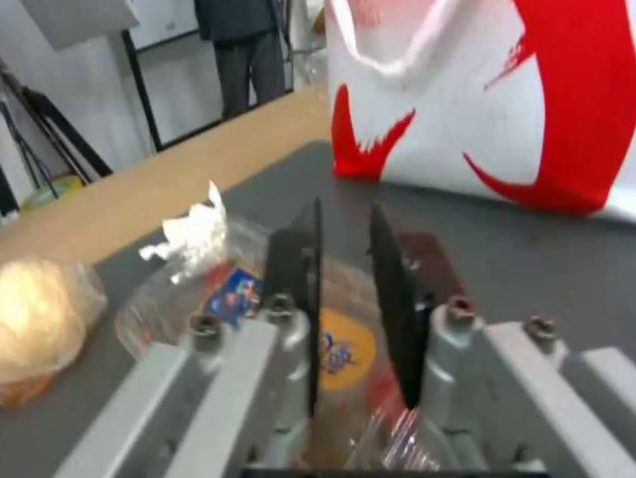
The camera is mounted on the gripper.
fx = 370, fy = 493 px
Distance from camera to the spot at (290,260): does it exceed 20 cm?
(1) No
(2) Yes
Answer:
1
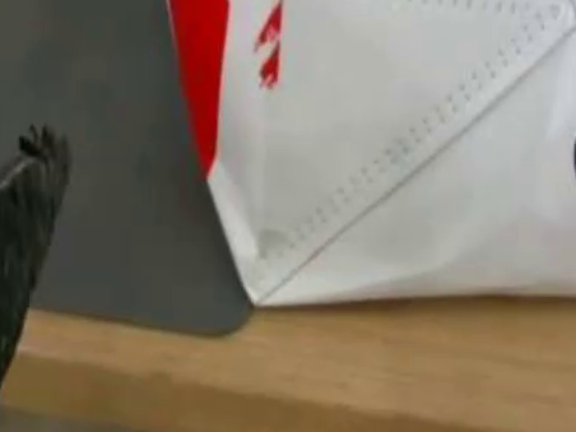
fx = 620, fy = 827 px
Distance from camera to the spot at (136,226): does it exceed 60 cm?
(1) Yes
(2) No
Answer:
2
